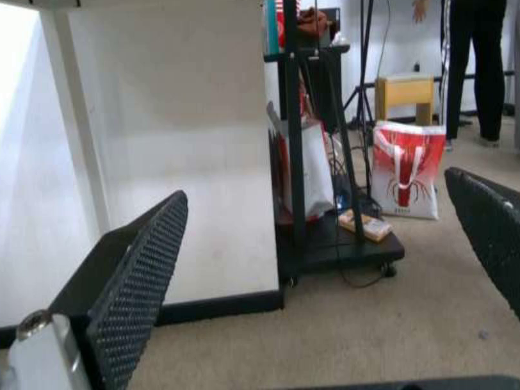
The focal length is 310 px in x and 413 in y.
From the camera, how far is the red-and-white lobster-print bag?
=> 1.34 meters
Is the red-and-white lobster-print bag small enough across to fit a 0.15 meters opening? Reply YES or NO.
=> NO
